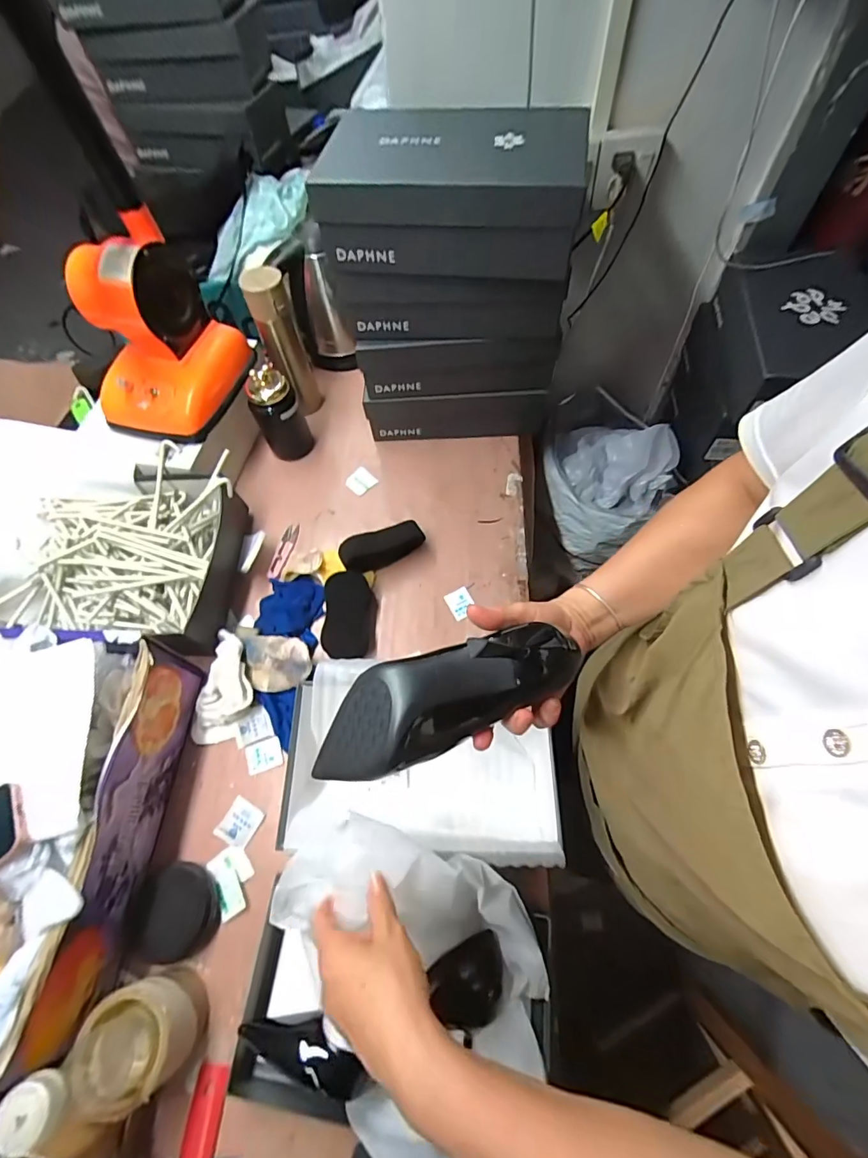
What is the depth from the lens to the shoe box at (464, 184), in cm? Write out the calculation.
Opposite edges: (307, 193), (585, 193)
True span across the view ≈ 34.1 cm
Apparent span = 585 − 307 = 278 px
Focal length ≈ 460 px
Depth = focal length × true span ÷ apparent span = 460 × 34.1 ÷ 278 = 56.4 cm
